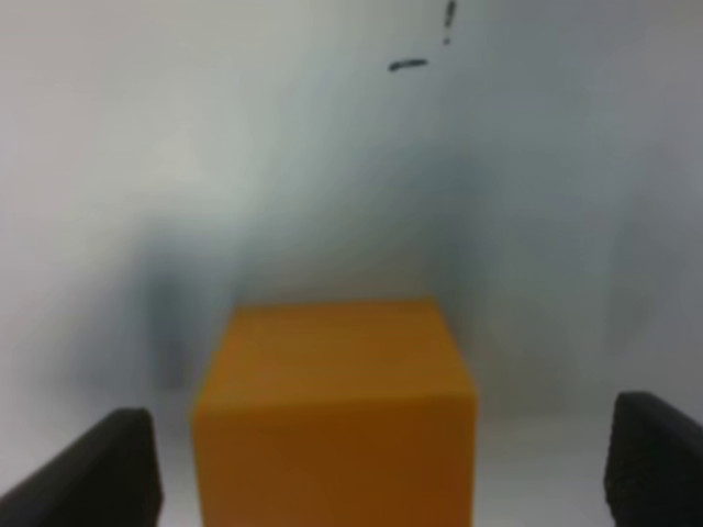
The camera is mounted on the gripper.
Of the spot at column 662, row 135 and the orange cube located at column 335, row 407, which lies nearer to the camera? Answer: orange cube located at column 335, row 407
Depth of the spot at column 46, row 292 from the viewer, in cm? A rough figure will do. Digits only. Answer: 13
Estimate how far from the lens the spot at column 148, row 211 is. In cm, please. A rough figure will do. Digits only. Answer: 13
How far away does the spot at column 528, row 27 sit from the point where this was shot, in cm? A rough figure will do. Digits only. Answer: 12
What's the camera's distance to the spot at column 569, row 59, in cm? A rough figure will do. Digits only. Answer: 12
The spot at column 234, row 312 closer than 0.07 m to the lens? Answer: no
